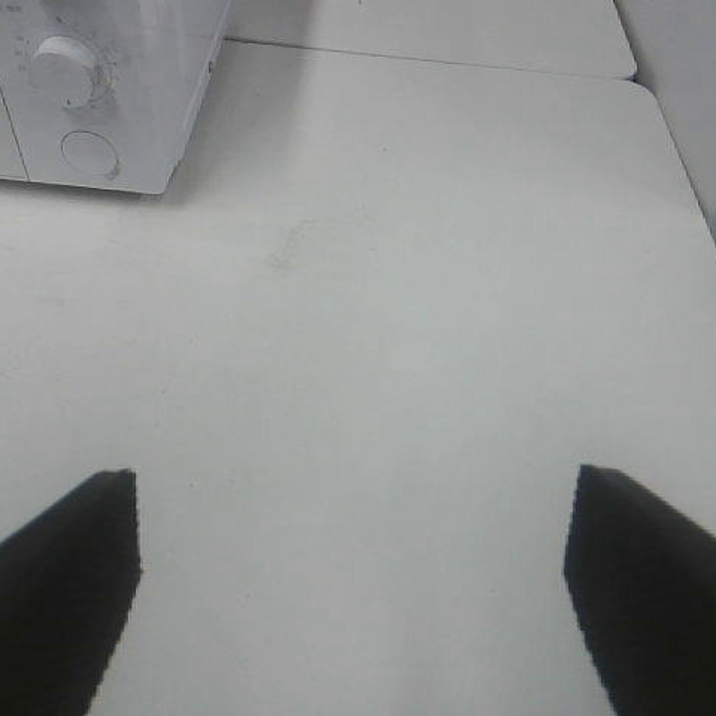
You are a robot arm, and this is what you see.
From the round button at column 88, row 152, the jaws are off to the right as seen in the photo.
to line up with the gripper, the knob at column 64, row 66 should go in the frame to the right.
As viewed by the camera, the microwave at column 78, row 93 sits, relative to the gripper fingers, on the left.
best vertical move in the frame to get closer to the microwave at column 78, row 93: up
